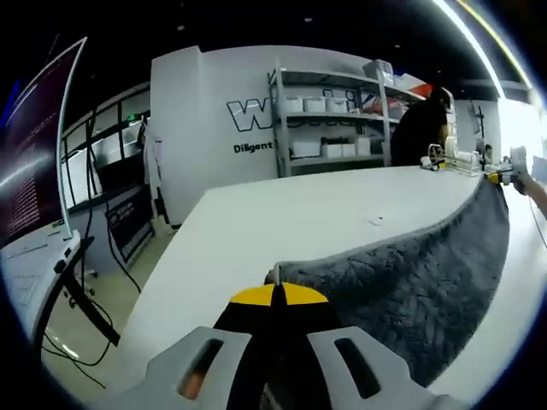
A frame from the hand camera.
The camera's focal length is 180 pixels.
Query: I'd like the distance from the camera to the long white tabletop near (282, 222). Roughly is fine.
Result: About 42 cm
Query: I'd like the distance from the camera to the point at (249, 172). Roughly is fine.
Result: About 246 cm
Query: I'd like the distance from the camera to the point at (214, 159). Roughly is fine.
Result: About 228 cm
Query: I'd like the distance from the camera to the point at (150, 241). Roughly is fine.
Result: About 200 cm
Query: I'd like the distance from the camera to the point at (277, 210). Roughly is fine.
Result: About 50 cm
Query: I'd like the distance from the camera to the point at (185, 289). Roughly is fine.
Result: About 23 cm
